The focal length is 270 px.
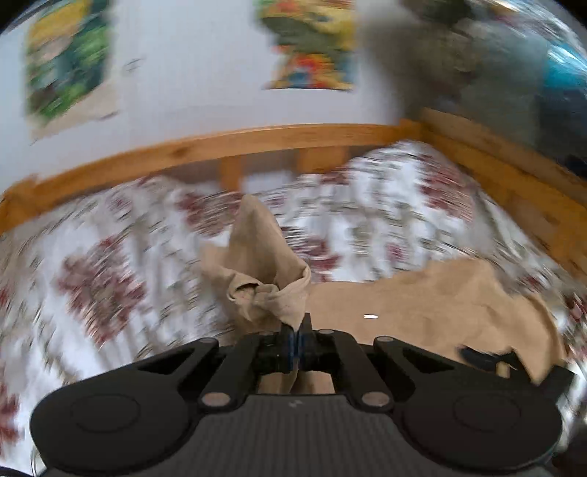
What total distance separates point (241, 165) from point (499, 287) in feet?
1.91

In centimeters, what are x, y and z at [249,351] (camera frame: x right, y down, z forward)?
(-1.6, 3.4, 8.7)

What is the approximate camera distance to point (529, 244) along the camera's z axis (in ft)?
1.38

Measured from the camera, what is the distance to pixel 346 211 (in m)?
0.53

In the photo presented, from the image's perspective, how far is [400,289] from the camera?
1.392 ft

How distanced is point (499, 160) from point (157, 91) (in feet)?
2.68

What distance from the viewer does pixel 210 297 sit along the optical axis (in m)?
0.40

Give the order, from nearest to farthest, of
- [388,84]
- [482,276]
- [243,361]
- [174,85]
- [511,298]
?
[243,361], [511,298], [482,276], [174,85], [388,84]

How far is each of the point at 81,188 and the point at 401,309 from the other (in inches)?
26.73

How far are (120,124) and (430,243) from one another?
0.72m

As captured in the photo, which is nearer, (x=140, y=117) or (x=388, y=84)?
(x=140, y=117)

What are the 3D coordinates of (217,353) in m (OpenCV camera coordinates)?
(-0.028, 0.036, 0.088)

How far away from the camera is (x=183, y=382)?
64 millimetres

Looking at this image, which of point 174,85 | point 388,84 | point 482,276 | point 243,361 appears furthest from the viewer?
point 388,84

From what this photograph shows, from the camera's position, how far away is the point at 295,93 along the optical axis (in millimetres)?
589

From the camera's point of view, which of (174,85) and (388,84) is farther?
(388,84)

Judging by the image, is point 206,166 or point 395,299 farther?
point 206,166

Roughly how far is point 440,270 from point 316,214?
262 millimetres

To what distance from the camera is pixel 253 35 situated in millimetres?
471

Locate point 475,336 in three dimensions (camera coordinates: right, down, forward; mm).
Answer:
(274, 130, 336)

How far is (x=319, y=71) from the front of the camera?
1.880 ft

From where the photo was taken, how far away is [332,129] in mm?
604

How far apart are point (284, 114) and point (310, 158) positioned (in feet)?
0.44
